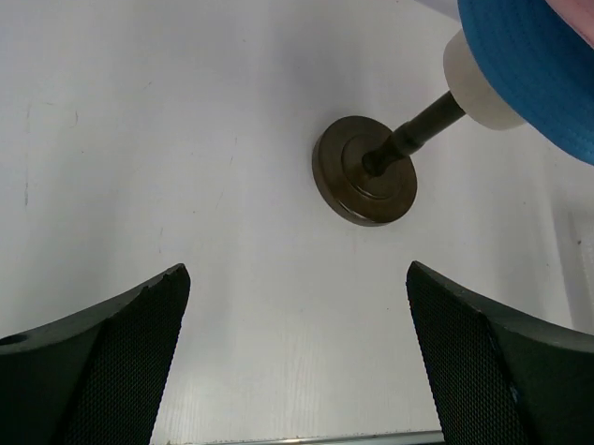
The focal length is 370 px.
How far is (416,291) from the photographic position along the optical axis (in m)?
0.136

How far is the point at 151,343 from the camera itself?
0.110 meters

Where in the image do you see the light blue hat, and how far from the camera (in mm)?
[532, 63], 199 mm

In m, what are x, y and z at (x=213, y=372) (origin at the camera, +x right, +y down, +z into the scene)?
(-0.083, 0.149, 0.361)

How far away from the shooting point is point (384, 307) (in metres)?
0.458

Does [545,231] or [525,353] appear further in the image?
[545,231]

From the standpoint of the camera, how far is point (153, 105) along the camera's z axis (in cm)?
41.6

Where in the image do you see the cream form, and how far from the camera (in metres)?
[476, 86], 0.262 metres

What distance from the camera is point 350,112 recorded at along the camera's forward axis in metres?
0.527

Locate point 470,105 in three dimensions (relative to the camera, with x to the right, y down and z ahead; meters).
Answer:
(0.132, -0.089, 0.274)

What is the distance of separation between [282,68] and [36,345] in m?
0.494

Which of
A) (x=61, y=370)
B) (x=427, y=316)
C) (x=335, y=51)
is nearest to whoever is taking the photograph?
(x=61, y=370)

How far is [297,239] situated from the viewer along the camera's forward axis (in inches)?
17.25

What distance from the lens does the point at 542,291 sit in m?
0.578

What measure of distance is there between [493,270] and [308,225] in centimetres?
30.9

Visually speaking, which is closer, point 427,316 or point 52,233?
point 427,316

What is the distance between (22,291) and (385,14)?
0.645 meters

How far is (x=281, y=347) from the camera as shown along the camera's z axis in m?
0.394

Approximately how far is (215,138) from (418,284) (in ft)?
1.161
